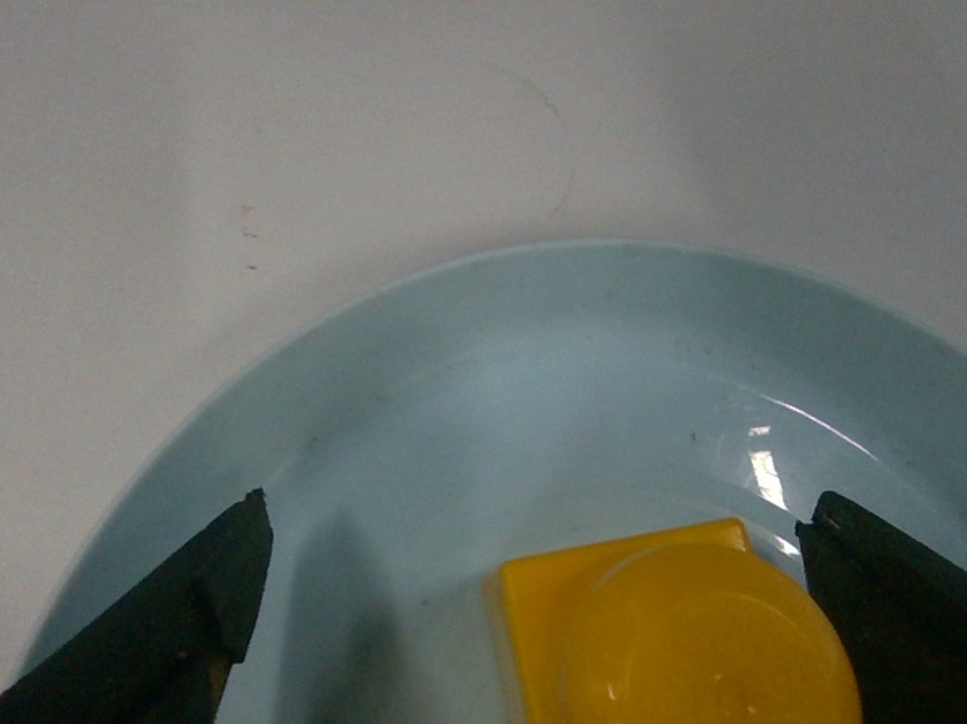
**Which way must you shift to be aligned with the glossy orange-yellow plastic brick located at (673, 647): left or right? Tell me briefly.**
It's right for the glossy orange-yellow plastic brick located at (673, 647).

